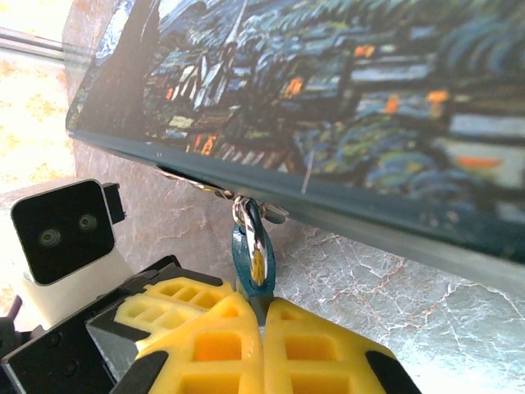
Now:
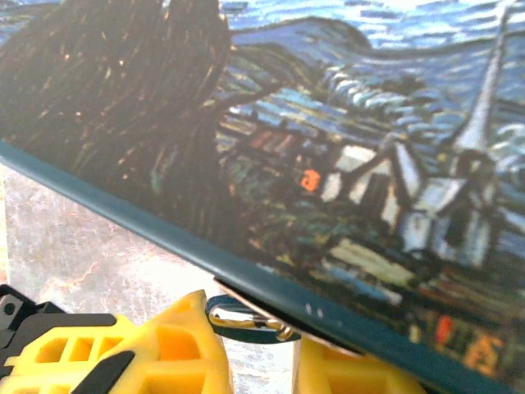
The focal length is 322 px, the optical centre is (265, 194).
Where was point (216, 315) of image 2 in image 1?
moved
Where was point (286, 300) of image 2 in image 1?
moved
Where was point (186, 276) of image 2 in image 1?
hidden
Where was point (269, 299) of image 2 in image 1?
moved
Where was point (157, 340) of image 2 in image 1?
on the gripper
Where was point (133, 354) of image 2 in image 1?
on the gripper
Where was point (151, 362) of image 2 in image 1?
on the gripper
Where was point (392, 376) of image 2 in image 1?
on the gripper
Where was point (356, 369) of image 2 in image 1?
on the gripper
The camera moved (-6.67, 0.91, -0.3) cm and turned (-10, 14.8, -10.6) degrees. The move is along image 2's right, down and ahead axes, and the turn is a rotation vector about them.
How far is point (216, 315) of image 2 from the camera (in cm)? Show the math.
Match in image 1: it moved, so can't triangulate
Depth by eye ≈ 7.8 cm
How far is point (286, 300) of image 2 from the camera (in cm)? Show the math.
Match in image 1: it moved, so can't triangulate
Depth by eye ≈ 5.8 cm
